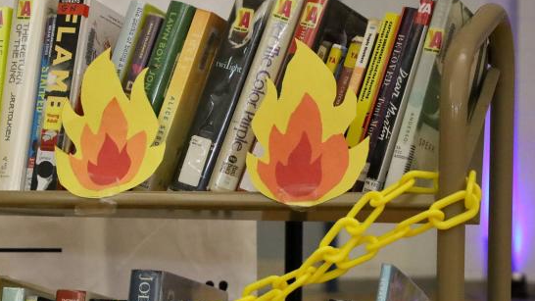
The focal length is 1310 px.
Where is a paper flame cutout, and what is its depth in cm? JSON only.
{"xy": [306, 137], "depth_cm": 133.2}
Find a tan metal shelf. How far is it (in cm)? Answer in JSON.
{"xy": [163, 205], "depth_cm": 136.1}
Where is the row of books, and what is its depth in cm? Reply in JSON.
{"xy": [174, 78], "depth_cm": 142.1}
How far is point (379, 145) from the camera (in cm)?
135.9
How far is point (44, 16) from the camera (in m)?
1.461
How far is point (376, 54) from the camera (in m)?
1.380
